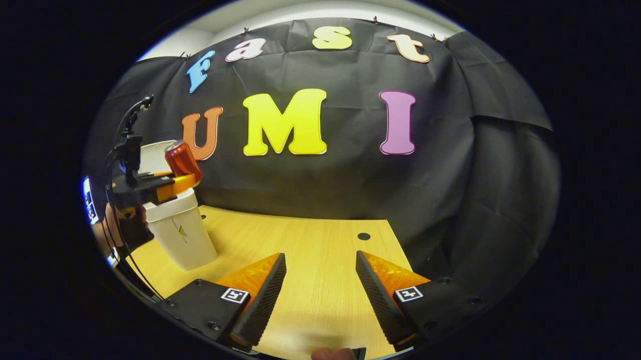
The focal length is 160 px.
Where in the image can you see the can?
(181, 157)

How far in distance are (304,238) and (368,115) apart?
581 millimetres

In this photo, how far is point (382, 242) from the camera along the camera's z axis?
0.547m

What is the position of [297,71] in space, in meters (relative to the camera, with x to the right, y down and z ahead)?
(-0.094, -0.517, 0.486)

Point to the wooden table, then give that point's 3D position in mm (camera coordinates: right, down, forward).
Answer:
[310, 250], at (-36, 269, 534)

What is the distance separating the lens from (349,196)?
0.646 meters

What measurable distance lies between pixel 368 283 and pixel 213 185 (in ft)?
2.665

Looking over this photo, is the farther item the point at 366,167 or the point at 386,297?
the point at 366,167

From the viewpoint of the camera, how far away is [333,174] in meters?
0.606

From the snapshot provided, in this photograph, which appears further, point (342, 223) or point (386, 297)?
point (342, 223)

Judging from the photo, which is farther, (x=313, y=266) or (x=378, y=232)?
(x=378, y=232)

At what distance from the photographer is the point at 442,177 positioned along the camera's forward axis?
54.6 cm

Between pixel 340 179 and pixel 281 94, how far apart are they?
1.472ft

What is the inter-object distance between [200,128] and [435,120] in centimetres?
106.2

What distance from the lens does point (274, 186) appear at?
65.8cm

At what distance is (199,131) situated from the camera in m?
0.582

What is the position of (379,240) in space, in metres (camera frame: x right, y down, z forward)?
(0.233, 0.249, 0.565)

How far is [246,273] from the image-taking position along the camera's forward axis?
0.097 meters

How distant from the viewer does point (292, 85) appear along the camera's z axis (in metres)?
0.505

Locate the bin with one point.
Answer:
(180, 235)
